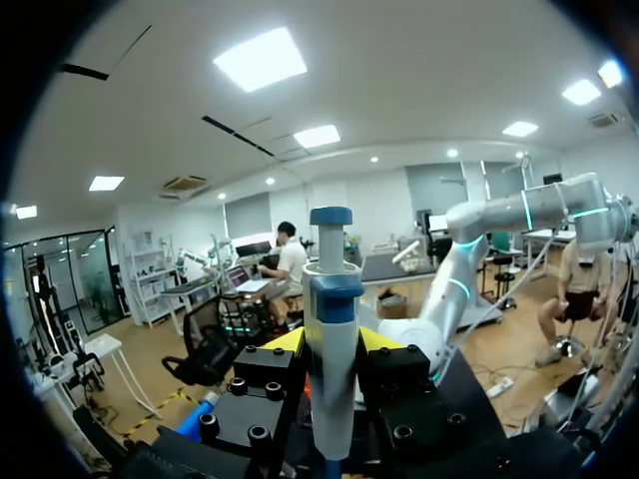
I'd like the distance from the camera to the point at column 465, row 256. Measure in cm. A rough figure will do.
46
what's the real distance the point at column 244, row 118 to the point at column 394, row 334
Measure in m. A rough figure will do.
2.51
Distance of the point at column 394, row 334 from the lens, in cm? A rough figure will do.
30
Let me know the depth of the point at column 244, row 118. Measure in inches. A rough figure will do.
75
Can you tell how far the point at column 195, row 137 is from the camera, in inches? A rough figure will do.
75
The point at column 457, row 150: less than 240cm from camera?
nope
